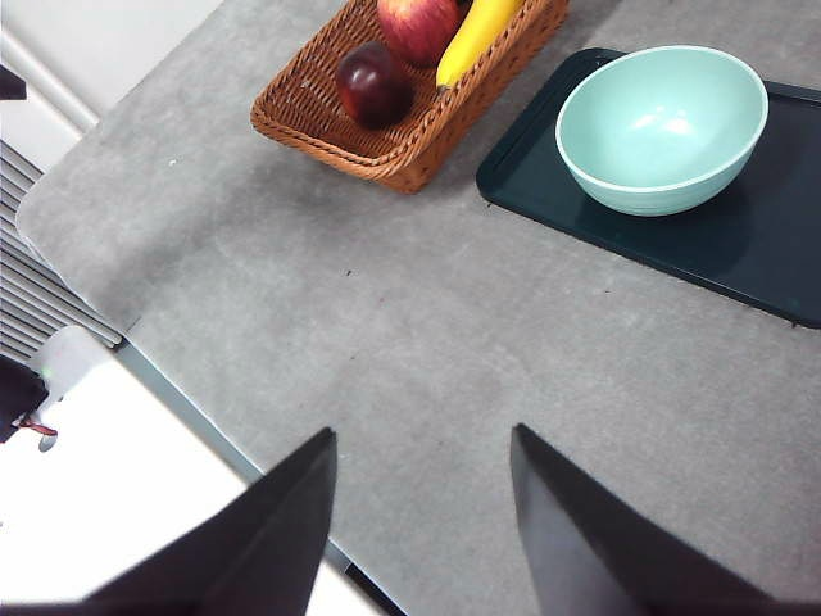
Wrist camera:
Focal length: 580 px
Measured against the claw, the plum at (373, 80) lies left.
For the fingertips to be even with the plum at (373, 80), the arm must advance 411 mm.
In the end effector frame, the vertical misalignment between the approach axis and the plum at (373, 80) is 73 mm up.
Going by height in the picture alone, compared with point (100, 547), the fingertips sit higher.
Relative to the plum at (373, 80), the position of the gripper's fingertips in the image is lower.
